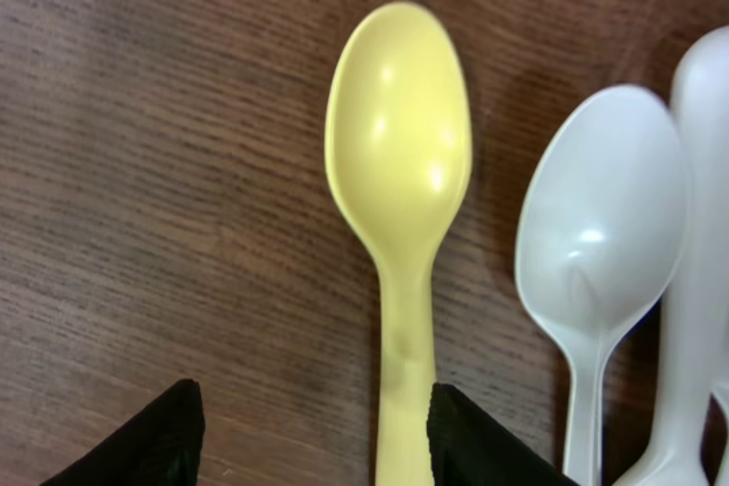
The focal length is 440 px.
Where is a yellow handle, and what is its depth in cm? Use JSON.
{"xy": [401, 370], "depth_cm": 11.6}
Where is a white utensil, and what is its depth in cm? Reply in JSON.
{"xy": [605, 208], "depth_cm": 9.7}
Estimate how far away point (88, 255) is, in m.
0.117
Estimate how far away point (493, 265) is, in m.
0.114
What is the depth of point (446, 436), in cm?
8.2
